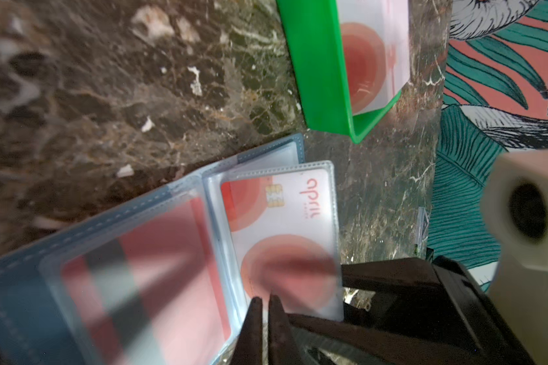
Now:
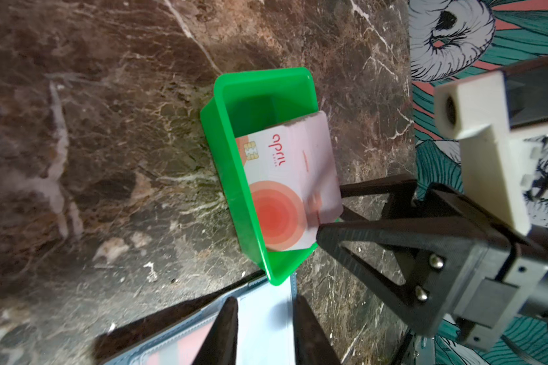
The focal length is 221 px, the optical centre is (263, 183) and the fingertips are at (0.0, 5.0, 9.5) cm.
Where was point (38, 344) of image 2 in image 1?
[58, 93]
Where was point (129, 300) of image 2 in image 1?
[169, 102]
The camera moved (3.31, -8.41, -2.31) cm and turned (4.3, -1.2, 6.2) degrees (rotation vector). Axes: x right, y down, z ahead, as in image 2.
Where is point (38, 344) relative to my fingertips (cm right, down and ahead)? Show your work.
In image 1: (58, 93)
Lens distortion: small
With the camera's turn undone = (58, 93) rotated by (-4.3, 1.2, -6.2) degrees = (64, 134)
Parallax in y = 134 - 344 = -210 px
Pixels from centre = 134 - 183 = -49 px
Depth = (focal length · move down - pixels from centre · move ahead) / parallax = (221 · (-8.41) - (-49) · (-2.31)) / (-210) = (-1858.61 - 113.19) / (-210) = -1971.8 / (-210) = 9.4 cm
Right of the camera ≈ -9.6 cm
Down from the camera ≈ 6.5 cm
Offset = (right, down, depth) - fingertips = (-9.6, 6.5, 9.4) - (0.0, 5.0, 9.5) = (-9.6, 1.5, -0.1) cm
Is that point where the fingertips would close? no
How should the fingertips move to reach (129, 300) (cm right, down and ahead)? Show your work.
In image 1: (169, 102)
Lens distortion: small
With the camera's turn undone = (169, 102) rotated by (-4.3, 1.2, -6.2) degrees = (169, 131)
Parallax in y = 131 - 300 = -169 px
Pixels from centre = 131 - 183 = -52 px
Depth = (focal length · move down - pixels from centre · move ahead) / parallax = (221 · (-8.41) - (-52) · (-2.31)) / (-169) = (-1858.61 - 120.12) / (-169) = -1978.73 / (-169) = 11.7 cm
Right of the camera ≈ -7.1 cm
Down from the camera ≈ 5.8 cm
Offset = (right, down, depth) - fingertips = (-7.1, 5.8, 11.7) - (0.0, 5.0, 9.5) = (-7.1, 0.8, 2.2) cm
Is that point where the fingertips would close? no
